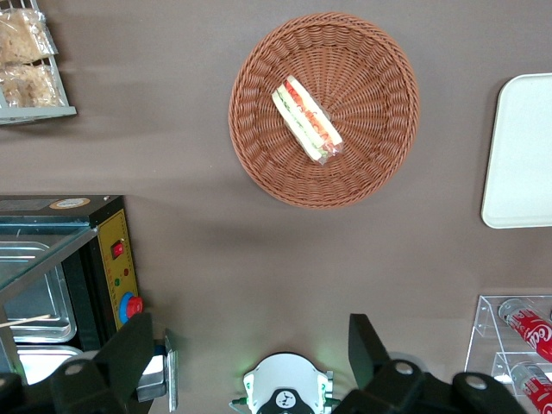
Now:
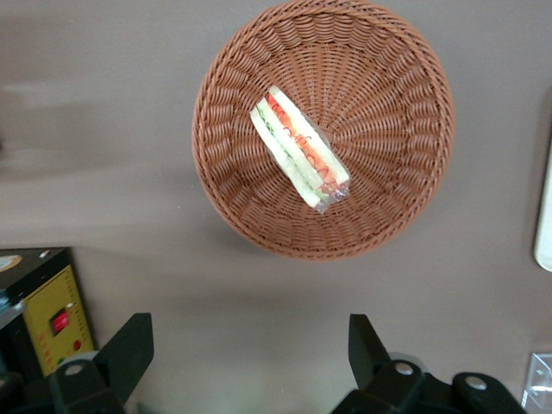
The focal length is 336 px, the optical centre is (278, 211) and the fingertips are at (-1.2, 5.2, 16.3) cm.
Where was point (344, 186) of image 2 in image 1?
[339, 147]
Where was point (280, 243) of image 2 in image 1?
[289, 194]
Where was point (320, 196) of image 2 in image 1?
[321, 152]
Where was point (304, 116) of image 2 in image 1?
[312, 98]
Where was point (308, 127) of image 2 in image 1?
[315, 105]
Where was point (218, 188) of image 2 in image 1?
[245, 150]
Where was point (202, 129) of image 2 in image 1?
[237, 105]
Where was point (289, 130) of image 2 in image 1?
[301, 107]
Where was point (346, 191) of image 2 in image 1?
[340, 152]
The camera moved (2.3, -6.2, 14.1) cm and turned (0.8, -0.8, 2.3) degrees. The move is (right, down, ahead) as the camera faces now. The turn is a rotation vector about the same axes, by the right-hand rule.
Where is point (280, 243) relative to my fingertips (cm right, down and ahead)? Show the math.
Match in image 1: (289, 194)
Lens distortion: small
With the camera's turn undone = (289, 194) rotated by (-0.8, 0.8, -2.3) degrees = (293, 198)
Disparity in y = 198 - 243 = -45 px
Pixels from centre = 198 - 211 = -13 px
Depth = (focal length * move down - pixels from centre * move ahead) / disparity = (336 * (-6.2) - (-13) * 14.1) / (-45) = (-2083.2 - (-183.3)) / (-45) = -1899.9 / (-45) = 42.2 cm
Right of the camera = (x - centre x) * depth / focal length = (280 - 278) * 42.2 / 336 = 0.3 cm
Down from the camera = (y - centre y) * depth / focal length = (243 - 211) * 42.2 / 336 = 4.0 cm
Offset = (right, down, depth) - fingertips = (0.3, 4.0, 42.2) - (-1.2, 5.2, 16.3) = (1.5, -1.2, 25.9) cm
Would closing now pinch that exact spot? no
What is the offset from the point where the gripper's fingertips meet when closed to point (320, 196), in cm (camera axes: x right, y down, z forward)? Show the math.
Match in image 1: (321, 152)
Lens distortion: small
With the camera's turn undone = (321, 152) rotated by (-0.8, 0.8, -2.3) degrees = (323, 155)
Disparity in y = 155 - 196 = -41 px
Pixels from centre = 155 - 211 = -56 px
Depth = (focal length * move down - pixels from centre * move ahead) / disparity = (336 * (-6.2) - (-56) * 14.1) / (-41) = (-2083.2 - (-789.6)) / (-41) = -1293.6 / (-41) = 31.6 cm
Right of the camera = (x - centre x) * depth / focal length = (320 - 278) * 31.6 / 336 = 4.0 cm
Down from the camera = (y - centre y) * depth / focal length = (196 - 211) * 31.6 / 336 = -1.4 cm
Offset = (right, down, depth) - fingertips = (4.0, -1.4, 31.6) - (-1.2, 5.2, 16.3) = (5.2, -6.6, 15.3) cm
Would closing now pinch that exact spot? no
